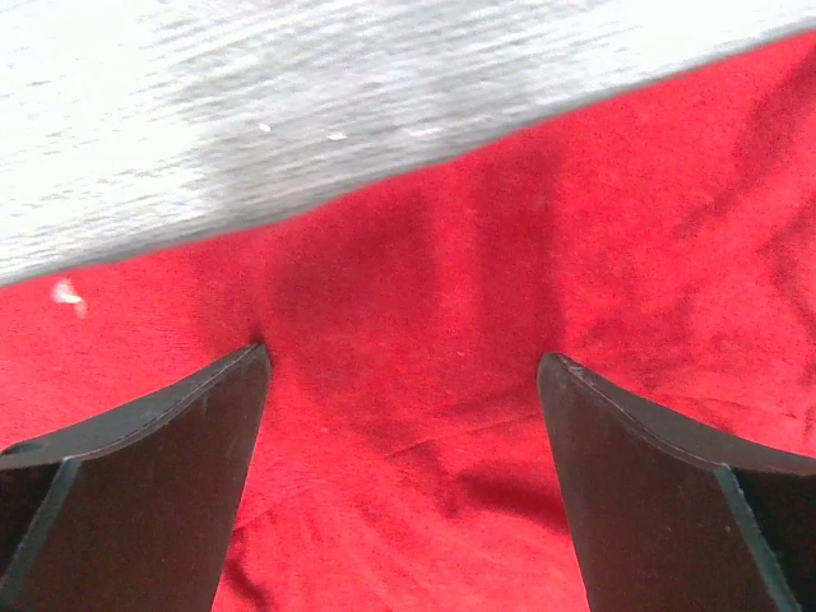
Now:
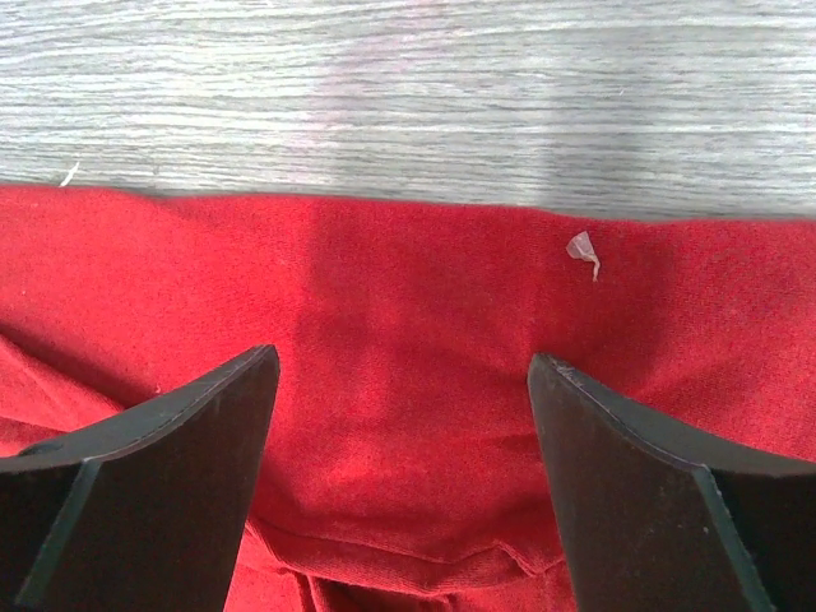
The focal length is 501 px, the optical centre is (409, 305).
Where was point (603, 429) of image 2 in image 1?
on the gripper
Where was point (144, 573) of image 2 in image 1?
on the gripper
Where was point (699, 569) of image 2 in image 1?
on the gripper
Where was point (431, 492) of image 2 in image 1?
hidden
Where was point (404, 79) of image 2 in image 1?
out of view
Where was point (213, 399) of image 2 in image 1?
on the gripper
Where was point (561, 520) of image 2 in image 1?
on the gripper
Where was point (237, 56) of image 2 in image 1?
out of view
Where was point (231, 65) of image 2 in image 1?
out of view
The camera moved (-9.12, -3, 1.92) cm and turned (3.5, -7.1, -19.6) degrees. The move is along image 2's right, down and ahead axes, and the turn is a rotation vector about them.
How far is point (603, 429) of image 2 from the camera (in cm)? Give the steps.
Same point in image 1: it moves with the camera, so can't triangulate
Depth ≈ 9.4 cm
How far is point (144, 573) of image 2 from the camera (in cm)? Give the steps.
Same point in image 1: it moves with the camera, so can't triangulate
Depth ≈ 7.9 cm
